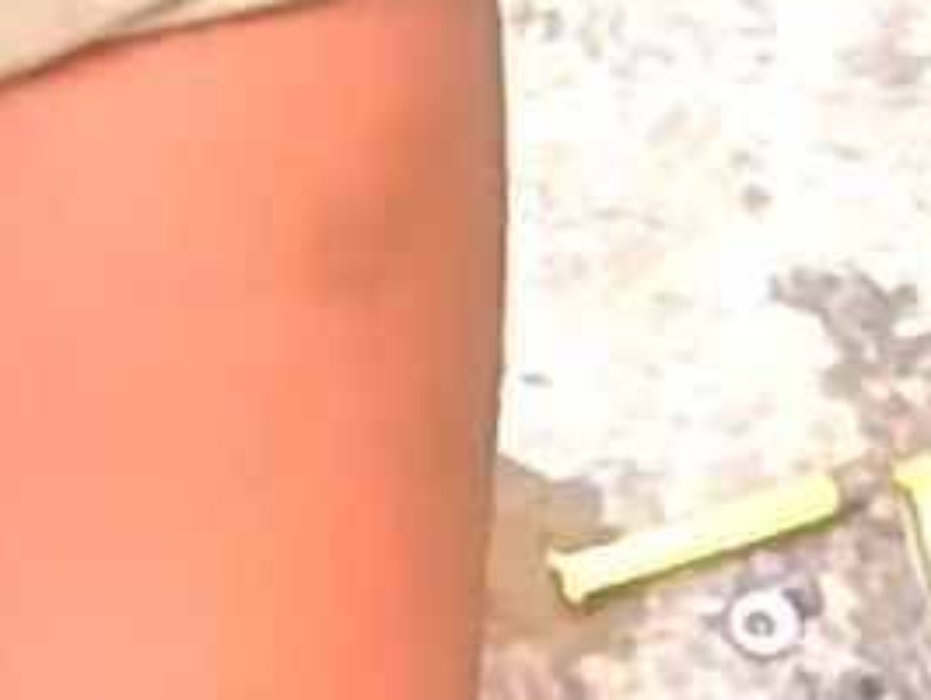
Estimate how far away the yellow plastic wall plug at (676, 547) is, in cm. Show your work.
Edges: (556, 582), (838, 490)
Physical size ≈ 6.5 cm
Size in the image = sqrt((838 - 556)^2 + (582 - 490)^2) = 297 px
Focal length ≈ 2680 px
Distance from the camera = focal length * physical size / size in the image = 2680 * 6.5 / 297 = 58.7 cm
